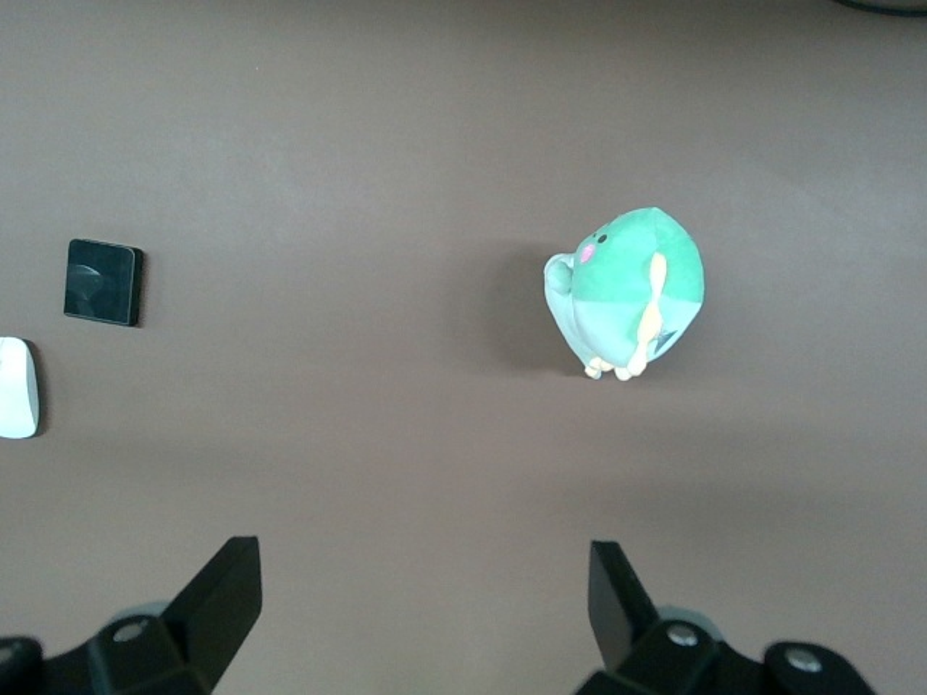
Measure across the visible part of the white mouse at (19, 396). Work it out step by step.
Real span ~ 11.2 cm
Opposite edges: (19, 339), (19, 437)
Span in pixels = 437 - 339 = 98 px
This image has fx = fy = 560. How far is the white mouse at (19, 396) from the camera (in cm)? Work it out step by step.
Depth = focal length * real span / span in pixels = 560 * 11.2 / 98 = 64.0 cm
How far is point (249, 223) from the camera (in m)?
0.597
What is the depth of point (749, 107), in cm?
57.1
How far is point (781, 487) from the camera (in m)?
0.617
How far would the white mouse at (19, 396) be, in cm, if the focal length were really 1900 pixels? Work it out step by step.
Depth = focal length * real span / span in pixels = 1900 * 11.2 / 98 = 217.1 cm
